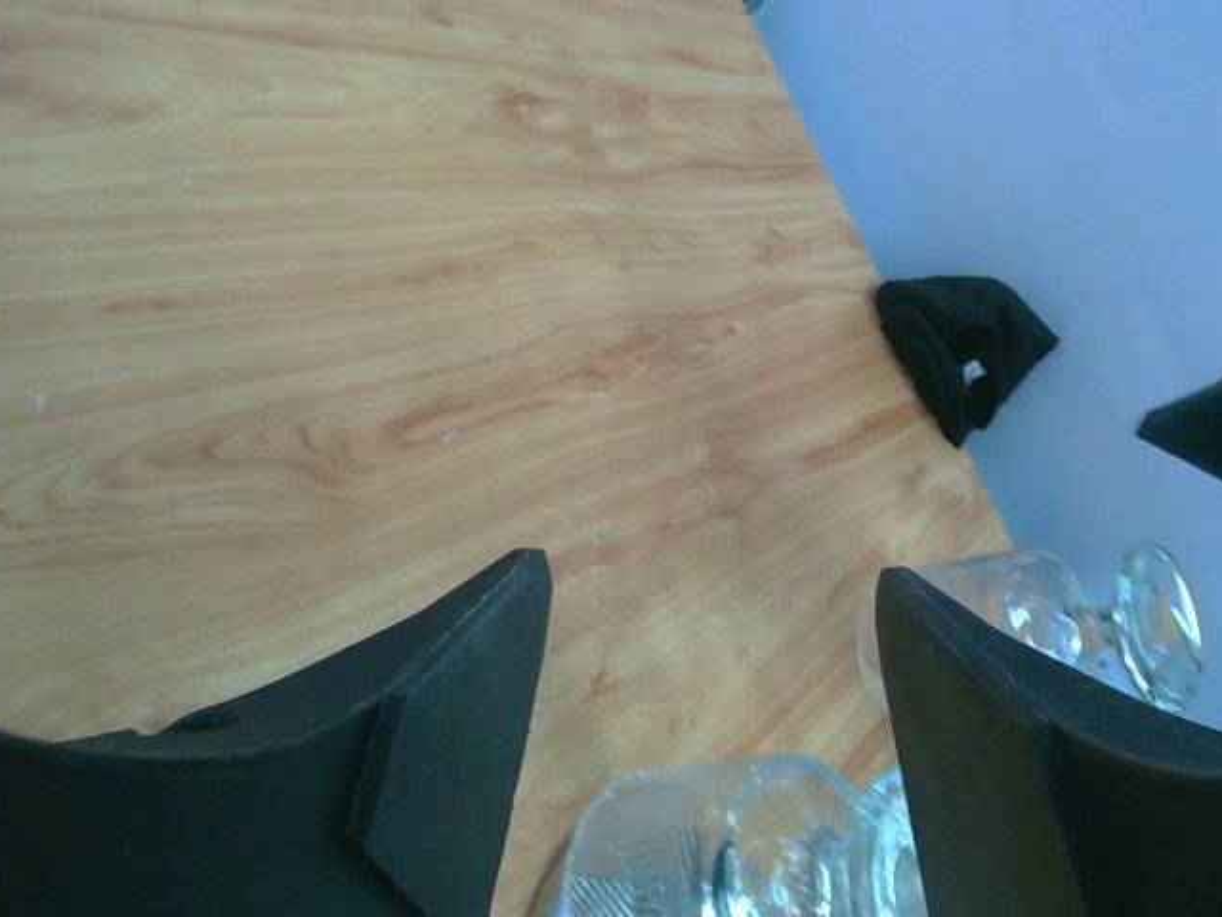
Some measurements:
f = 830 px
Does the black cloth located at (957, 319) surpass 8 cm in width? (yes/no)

Yes

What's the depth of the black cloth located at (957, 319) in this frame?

74.0 cm

